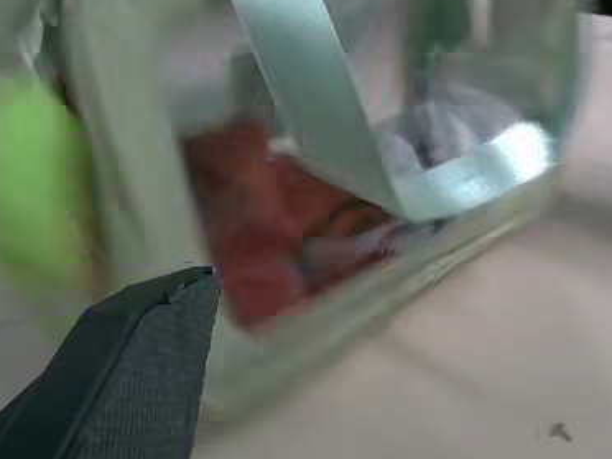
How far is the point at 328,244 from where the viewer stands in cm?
22.7

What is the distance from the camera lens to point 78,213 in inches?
6.78

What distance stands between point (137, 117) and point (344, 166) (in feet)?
0.19

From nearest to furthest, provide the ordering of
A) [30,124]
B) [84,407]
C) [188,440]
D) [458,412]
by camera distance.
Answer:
[84,407]
[188,440]
[30,124]
[458,412]

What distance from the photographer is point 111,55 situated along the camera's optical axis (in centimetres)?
16.1

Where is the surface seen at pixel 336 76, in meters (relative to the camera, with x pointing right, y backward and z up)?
(0.009, -0.179, 0.042)

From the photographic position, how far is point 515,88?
27.7 cm

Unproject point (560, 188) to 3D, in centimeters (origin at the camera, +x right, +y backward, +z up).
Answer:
(14.4, -35.5, 2.4)

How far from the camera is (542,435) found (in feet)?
0.68

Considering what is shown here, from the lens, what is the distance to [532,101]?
27.8cm

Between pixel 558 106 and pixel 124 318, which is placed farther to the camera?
pixel 558 106

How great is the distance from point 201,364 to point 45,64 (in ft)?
0.35

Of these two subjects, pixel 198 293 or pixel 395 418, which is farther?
pixel 395 418

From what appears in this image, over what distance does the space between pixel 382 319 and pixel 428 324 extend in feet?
0.06

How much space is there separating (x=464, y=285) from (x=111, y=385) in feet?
0.78

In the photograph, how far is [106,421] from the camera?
0.219 feet

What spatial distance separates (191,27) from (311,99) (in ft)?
0.12

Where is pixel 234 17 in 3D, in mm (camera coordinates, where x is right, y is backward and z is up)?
(-19, -175, 56)

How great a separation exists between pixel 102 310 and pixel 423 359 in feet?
0.61

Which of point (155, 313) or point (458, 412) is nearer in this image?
point (155, 313)

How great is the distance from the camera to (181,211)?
0.18 meters

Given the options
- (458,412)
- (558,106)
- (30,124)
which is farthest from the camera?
(558,106)

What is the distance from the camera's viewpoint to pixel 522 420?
8.49 inches
